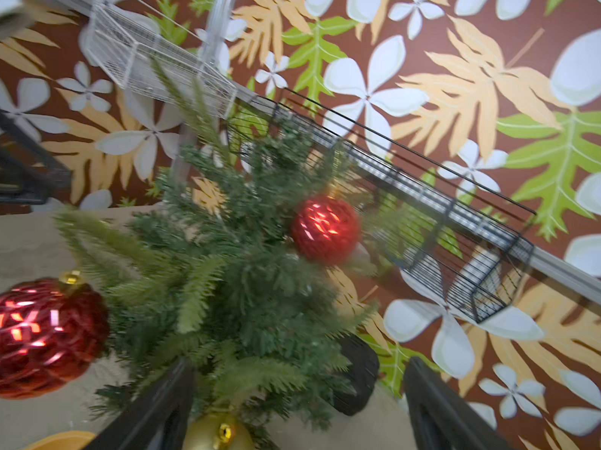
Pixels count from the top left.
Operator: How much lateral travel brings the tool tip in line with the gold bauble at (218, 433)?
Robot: From here, 2.0in to the left.
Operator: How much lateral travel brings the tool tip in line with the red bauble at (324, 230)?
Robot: From here, 0.7in to the right.
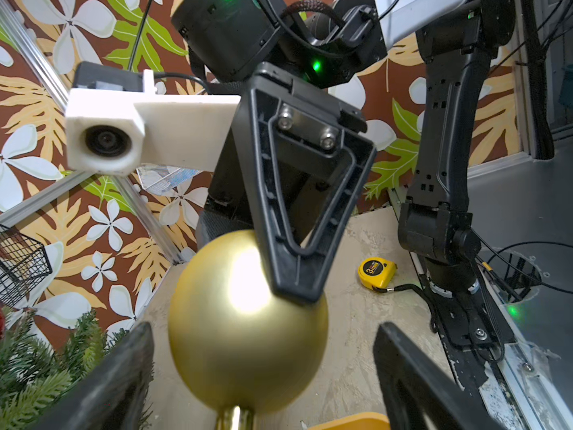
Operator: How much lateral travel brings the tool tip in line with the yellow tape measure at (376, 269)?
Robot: From here, 7.9in to the right.
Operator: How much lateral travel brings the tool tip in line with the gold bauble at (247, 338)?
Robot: From here, 0.2in to the left.
